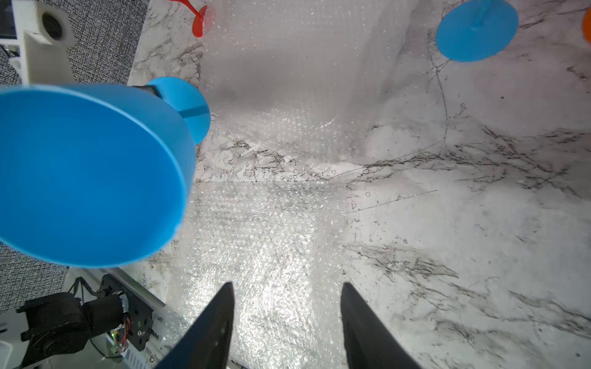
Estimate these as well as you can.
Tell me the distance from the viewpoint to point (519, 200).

Close to 0.210 meters.

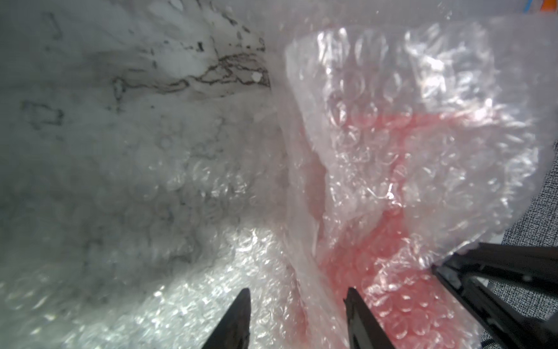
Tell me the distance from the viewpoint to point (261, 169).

Close to 0.110 meters.

